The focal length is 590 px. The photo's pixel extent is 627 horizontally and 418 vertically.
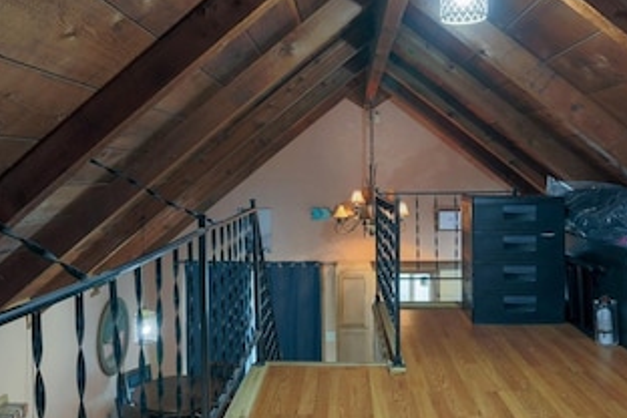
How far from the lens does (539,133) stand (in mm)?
3978

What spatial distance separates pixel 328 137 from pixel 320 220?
93 cm

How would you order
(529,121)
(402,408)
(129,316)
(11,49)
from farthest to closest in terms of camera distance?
1. (129,316)
2. (529,121)
3. (402,408)
4. (11,49)

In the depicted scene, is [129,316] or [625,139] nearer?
[625,139]

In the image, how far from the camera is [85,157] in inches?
76.8

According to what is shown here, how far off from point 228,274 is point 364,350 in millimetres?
4593

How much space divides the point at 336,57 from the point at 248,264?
66.0 inches

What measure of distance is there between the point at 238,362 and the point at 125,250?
2.41 metres

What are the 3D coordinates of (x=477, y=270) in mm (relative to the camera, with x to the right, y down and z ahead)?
(1132, 417, 4093)

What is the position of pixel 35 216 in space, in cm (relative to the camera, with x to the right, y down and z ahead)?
(-117, 3, 248)

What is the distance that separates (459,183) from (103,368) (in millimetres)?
4062

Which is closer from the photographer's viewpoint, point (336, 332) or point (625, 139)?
point (625, 139)

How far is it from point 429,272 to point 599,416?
12.1 feet

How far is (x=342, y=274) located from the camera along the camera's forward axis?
675cm

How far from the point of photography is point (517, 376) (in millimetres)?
3138

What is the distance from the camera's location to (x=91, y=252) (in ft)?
12.6

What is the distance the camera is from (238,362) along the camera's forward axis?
2.84m

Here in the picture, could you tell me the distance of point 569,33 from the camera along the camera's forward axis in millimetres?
2507

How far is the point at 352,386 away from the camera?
297 cm

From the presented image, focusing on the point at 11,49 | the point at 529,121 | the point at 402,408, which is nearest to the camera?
the point at 11,49

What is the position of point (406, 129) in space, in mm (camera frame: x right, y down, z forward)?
(1035, -886, 6475)

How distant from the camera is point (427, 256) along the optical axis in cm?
662

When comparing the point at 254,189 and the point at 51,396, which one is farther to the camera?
the point at 254,189
